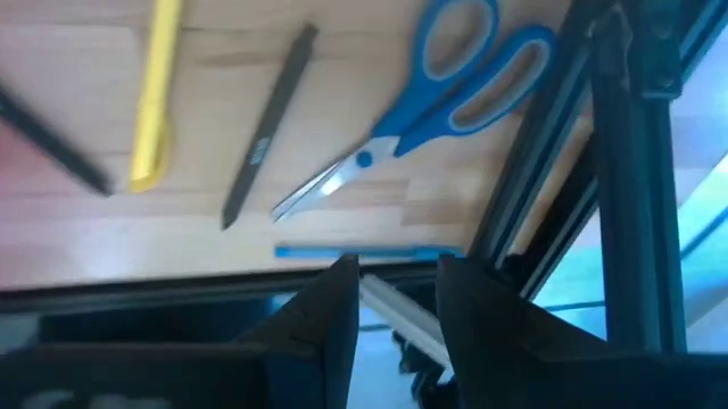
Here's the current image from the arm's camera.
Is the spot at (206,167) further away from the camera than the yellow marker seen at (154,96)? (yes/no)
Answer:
Yes.
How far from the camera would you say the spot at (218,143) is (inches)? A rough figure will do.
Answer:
8 in.
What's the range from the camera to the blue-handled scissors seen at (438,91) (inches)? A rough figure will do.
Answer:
8 in.
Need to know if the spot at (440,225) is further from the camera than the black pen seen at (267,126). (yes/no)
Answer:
Yes.
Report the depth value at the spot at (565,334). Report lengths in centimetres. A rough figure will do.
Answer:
6 cm.
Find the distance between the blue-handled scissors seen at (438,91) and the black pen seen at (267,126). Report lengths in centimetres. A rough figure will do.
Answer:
9 cm.
